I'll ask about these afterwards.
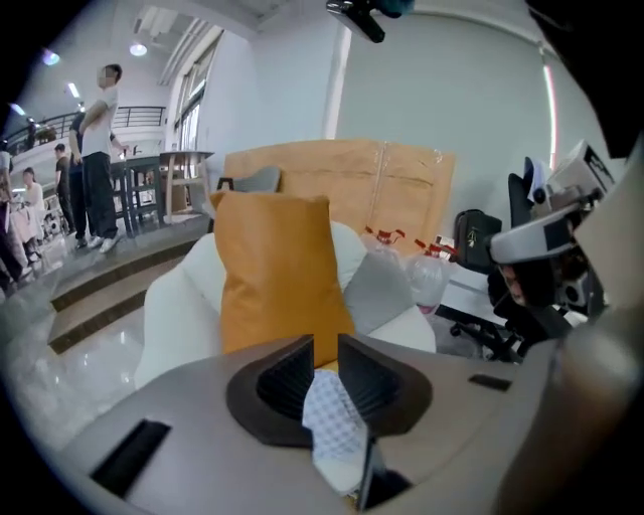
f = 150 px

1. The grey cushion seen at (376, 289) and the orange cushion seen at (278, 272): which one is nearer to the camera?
orange cushion
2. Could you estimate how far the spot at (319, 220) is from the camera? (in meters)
0.407
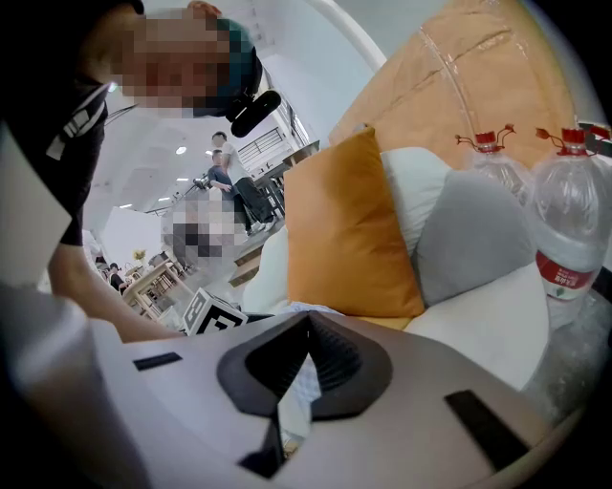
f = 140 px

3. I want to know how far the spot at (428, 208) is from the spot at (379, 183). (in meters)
0.141
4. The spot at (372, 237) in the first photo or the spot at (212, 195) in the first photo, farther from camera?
spot at (372, 237) in the first photo
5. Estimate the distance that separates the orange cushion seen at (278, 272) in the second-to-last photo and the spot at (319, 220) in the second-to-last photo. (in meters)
0.182
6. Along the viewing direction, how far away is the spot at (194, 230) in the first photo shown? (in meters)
1.206
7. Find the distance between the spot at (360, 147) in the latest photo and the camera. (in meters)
0.331
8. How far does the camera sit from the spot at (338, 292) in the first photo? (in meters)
0.402
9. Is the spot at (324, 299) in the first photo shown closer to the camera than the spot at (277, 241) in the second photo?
Yes.
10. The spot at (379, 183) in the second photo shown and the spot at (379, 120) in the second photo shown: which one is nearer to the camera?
spot at (379, 183) in the second photo shown
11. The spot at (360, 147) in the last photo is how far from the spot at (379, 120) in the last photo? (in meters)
0.761
